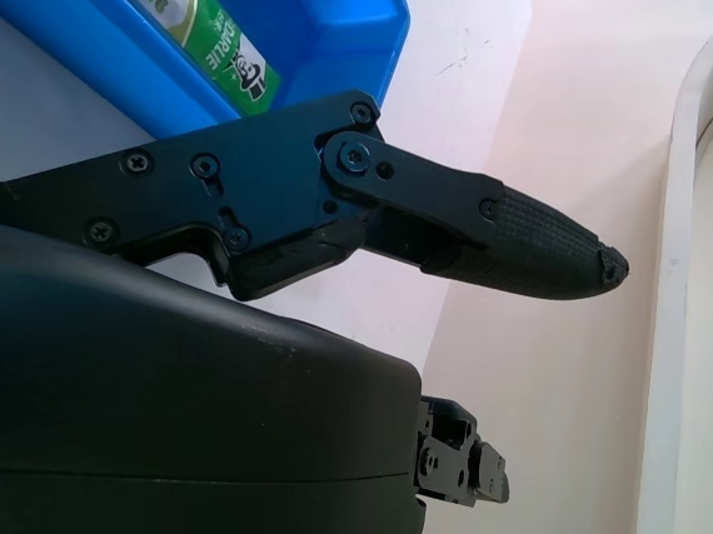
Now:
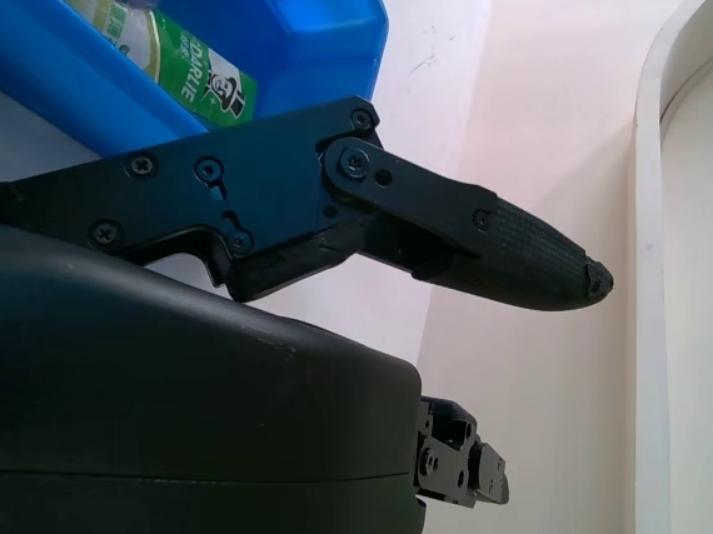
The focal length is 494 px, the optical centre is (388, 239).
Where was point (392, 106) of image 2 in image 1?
[417, 106]
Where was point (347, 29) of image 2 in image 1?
[370, 24]
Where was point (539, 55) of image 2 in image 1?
[579, 65]
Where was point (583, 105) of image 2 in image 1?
[620, 117]
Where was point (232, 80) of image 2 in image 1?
[256, 67]
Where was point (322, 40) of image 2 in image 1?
[346, 34]
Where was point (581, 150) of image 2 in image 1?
[614, 162]
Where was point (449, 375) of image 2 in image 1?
[463, 377]
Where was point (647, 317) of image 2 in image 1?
[666, 333]
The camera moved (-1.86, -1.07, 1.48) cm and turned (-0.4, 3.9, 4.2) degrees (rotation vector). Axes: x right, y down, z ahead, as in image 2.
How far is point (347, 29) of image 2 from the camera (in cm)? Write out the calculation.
Match in image 1: (370, 24)
Lens distortion: small
Without the rotation = (370, 24) rotated by (0.4, -3.9, -4.2) degrees = (320, 22)
Parallax in x = 320 - 347 = -27 px
Pixels from centre = 320 - 388 = -68 px
Depth = (focal length * move right - pixels from centre * move ahead) / parallax = (494 * (-1.86) - (-68) * 1.48) / (-27) = (-918.84 - (-100.64)) / (-27) = -818.2 / (-27) = 30.3 cm
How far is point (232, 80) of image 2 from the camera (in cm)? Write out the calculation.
Match in image 1: (256, 67)
Lens distortion: small
Without the rotation = (256, 67) rotated by (0.4, -3.9, -4.2) degrees = (206, 71)
Parallax in x = 206 - 232 = -26 px
Pixels from centre = 206 - 388 = -182 px
Depth = (focal length * move right - pixels from centre * move ahead) / parallax = (494 * (-1.86) - (-182) * 1.48) / (-26) = (-918.84 - (-269.36)) / (-26) = -649.48 / (-26) = 25.0 cm
